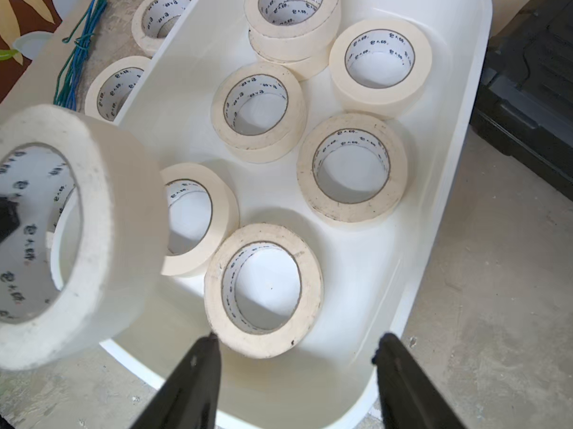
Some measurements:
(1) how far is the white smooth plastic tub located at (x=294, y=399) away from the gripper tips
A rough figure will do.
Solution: 21 centimeters
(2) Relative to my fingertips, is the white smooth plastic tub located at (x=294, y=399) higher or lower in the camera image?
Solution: lower
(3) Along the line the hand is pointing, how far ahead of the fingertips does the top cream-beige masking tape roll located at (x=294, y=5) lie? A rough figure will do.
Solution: 42 centimeters
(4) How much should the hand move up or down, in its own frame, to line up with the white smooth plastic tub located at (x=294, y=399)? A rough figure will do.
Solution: down: 19 centimeters
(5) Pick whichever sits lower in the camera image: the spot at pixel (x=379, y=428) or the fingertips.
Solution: the spot at pixel (x=379, y=428)
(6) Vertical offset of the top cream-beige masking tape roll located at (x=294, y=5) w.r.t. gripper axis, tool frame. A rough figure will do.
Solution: up: 8 centimeters
